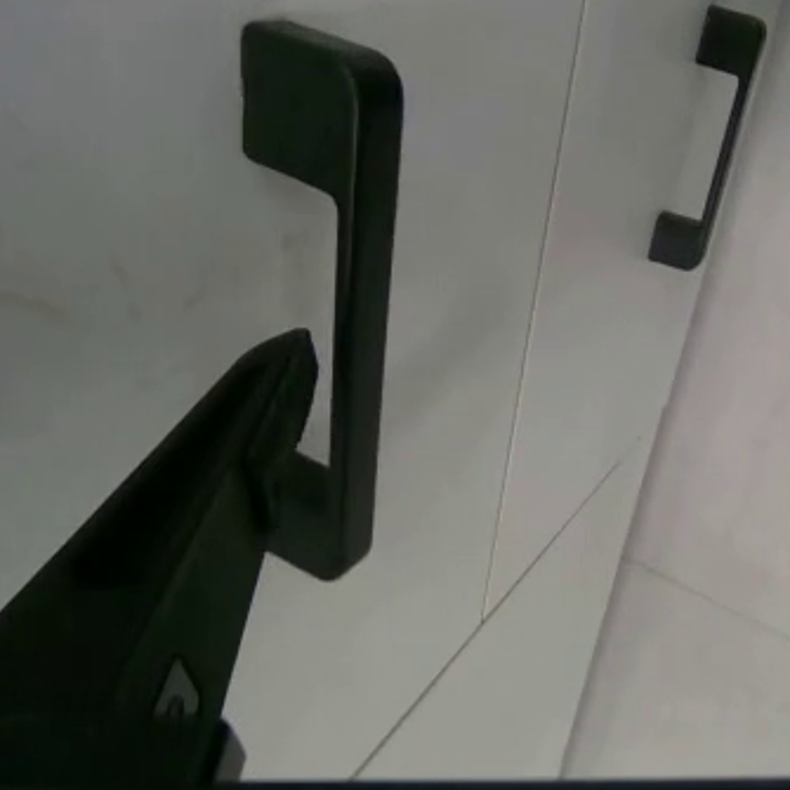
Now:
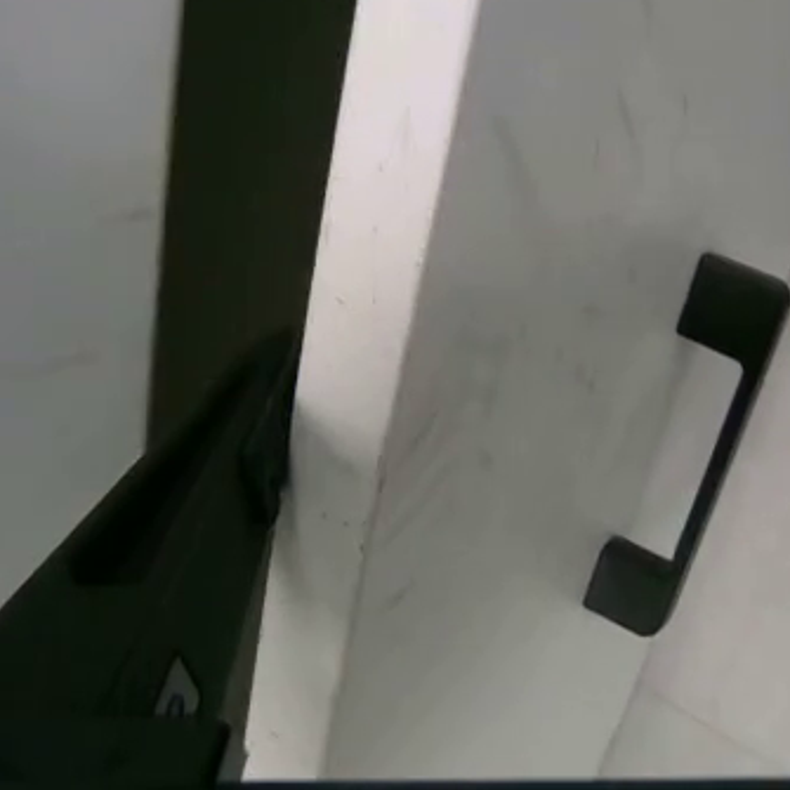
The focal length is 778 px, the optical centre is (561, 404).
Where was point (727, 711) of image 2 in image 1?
[727, 585]
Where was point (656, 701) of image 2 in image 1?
[653, 581]
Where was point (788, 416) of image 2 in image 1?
[770, 268]
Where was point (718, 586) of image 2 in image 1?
[706, 460]
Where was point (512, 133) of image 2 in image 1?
out of view
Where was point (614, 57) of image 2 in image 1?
out of view
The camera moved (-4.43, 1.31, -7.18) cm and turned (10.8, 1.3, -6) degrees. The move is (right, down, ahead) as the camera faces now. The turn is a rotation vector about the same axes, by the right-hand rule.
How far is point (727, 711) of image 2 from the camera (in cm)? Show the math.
Same point in image 1: (727, 585)
Lens distortion: small
Corrected for the turn = (727, 585) rotated by (-10.8, -1.3, 6) degrees = (690, 764)
Disparity in y = 764 - 711 = 53 px
Pixels from centre = 764 - 404 = 360 px
Depth = (focal length · move down - pixels from centre · move ahead) / disparity = (778 · 1.31 - 360 · (-7.18)) / 53 = (1019.18 - (-2584.8)) / 53 = 3603.98 / 53 = 68.0 cm
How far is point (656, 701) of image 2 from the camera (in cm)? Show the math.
Same point in image 1: (653, 581)
Lens distortion: small
Corrected for the turn = (653, 581) rotated by (-10.8, -1.3, 6) degrees = (612, 752)
Disparity in y = 752 - 701 = 51 px
Pixels from centre = 752 - 404 = 348 px
Depth = (focal length · move down - pixels from centre · move ahead) / disparity = (778 · 1.31 - 348 · (-7.18)) / 51 = (1019.18 - (-2498.64)) / 51 = 3517.82 / 51 = 69.0 cm
